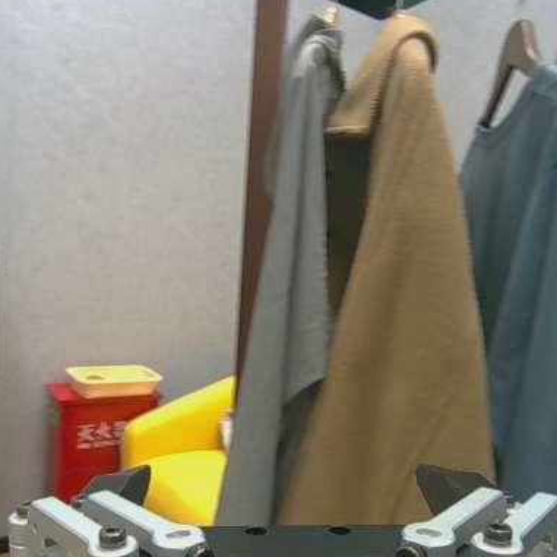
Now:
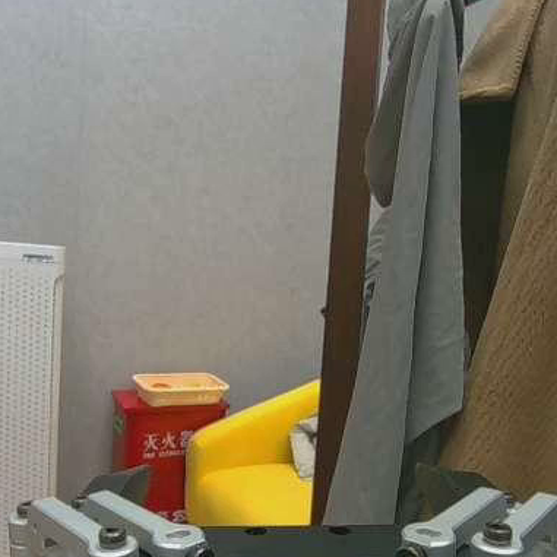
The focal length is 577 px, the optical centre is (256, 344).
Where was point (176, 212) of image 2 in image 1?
[108, 209]
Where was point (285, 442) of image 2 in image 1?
[216, 429]
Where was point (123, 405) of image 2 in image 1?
[58, 398]
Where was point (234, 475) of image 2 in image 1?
[167, 462]
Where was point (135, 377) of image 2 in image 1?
[69, 370]
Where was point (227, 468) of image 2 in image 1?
[160, 456]
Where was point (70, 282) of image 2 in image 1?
[3, 278]
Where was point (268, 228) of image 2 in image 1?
[198, 226]
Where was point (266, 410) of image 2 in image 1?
[198, 399]
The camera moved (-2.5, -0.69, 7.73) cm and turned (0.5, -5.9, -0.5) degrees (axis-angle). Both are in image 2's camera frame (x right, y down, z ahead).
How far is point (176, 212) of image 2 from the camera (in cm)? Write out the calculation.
Match in image 1: (108, 209)
Lens distortion: small
With the camera's turn undone = (108, 209) rotated by (-0.5, 5.9, 0.5) degrees = (171, 216)
Shift in x = 171 - 176 = -5 px, too small to triangulate
Estimated depth ≈ 147.0 cm
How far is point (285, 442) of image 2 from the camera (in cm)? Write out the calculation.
Match in image 1: (216, 429)
Lens distortion: small
With the camera's turn undone = (216, 429) rotated by (-0.5, 5.9, 0.5) degrees = (275, 434)
Shift in x = 275 - 285 = -10 px
Pixels from centre = 275 - 256 = 19 px
Depth = (focal length · move right - pixels from centre · move ahead) / shift = (577 · (-2.5) - 19 · 7.73) / (-10) = (-1442.5 - 146.87) / (-10) = -1589.37 / (-10) = 158.9 cm
